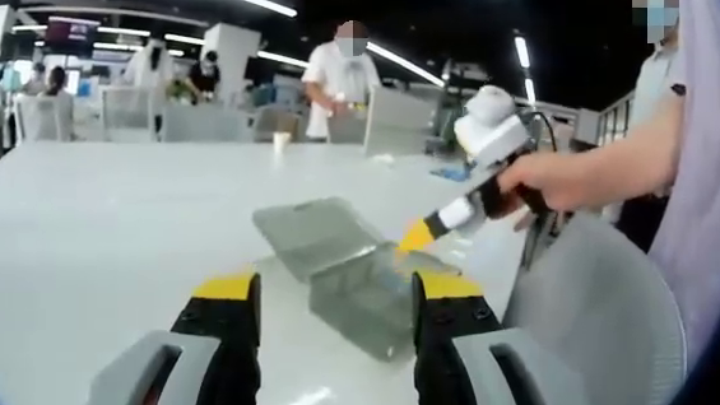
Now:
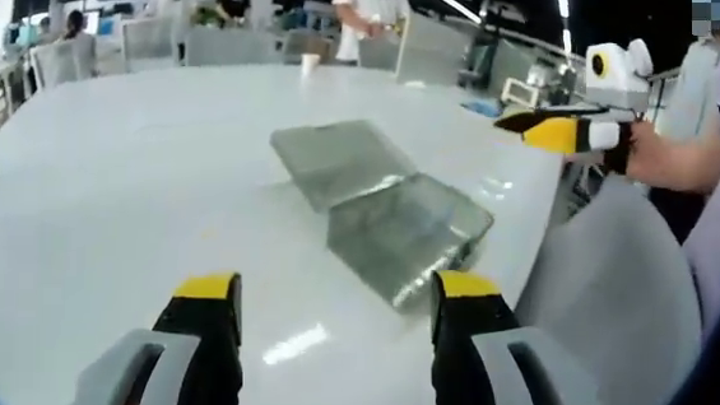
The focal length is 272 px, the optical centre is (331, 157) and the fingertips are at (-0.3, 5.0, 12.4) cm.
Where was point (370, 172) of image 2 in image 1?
[345, 243]
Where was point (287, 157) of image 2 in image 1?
[268, 233]
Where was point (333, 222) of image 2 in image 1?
[314, 289]
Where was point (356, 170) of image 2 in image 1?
[332, 241]
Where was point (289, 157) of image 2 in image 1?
[270, 233]
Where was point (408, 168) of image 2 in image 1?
[380, 238]
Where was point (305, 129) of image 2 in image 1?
[283, 208]
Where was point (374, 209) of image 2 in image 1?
[351, 277]
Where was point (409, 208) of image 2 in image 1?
[384, 273]
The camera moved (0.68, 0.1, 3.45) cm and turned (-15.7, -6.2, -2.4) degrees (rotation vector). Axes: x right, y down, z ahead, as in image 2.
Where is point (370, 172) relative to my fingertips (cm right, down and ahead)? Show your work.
Match in image 1: (345, 243)
Lens distortion: small
Without the rotation = (345, 243) rotated by (15.7, 6.2, 2.4) degrees = (372, 167)
Shift in y = 167 − 172 = -5 px, too small to triangulate
Depth by eye ≈ 32.9 cm
Right of the camera = (x − centre x) × depth ÷ focal length = (370 − 331) × 32.9 ÷ 272 = 4.7 cm
Down from the camera = (y − centre y) × depth ÷ focal length = (172 − 157) × 32.9 ÷ 272 = 1.8 cm
Offset = (right, down, depth) − fingertips = (4.7, 1.8, 32.9) − (-0.3, 5.0, 12.4) = (5.0, -3.2, 20.5) cm
Between the fingers? no
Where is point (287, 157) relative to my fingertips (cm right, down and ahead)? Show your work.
Match in image 1: (268, 233)
Lens distortion: too large to triangulate
Depth by eye ≈ 29.5 cm
Right of the camera = (x − centre x) × depth ÷ focal length = (287 − 331) × 29.5 ÷ 272 = -4.8 cm
Down from the camera = (y − centre y) × depth ÷ focal length = (157 − 157) × 29.5 ÷ 272 = 0.0 cm
Offset = (right, down, depth) − fingertips = (-4.8, 0.0, 29.5) − (-0.3, 5.0, 12.4) = (-4.5, -5.0, 17.1) cm
Between the fingers? no
